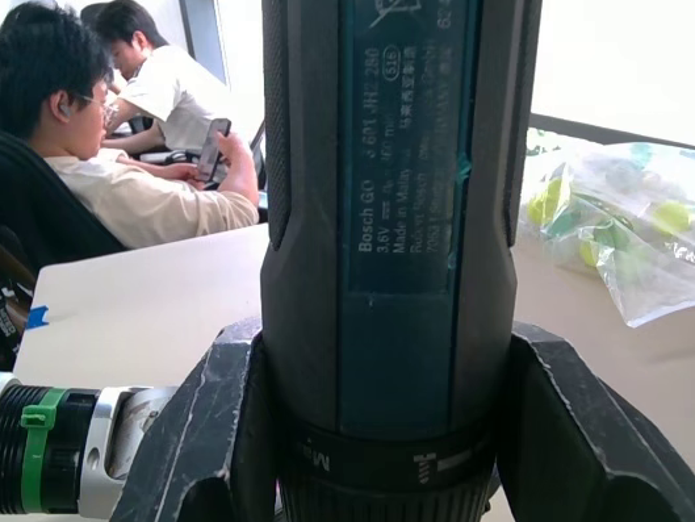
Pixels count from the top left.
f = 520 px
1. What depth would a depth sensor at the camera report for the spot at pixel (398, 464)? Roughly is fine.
Roughly 3 in.
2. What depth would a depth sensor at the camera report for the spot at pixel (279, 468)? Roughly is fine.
Roughly 3 in.
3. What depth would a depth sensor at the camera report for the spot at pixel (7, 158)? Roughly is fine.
Roughly 32 in.
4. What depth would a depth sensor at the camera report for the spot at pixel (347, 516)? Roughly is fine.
Roughly 3 in.
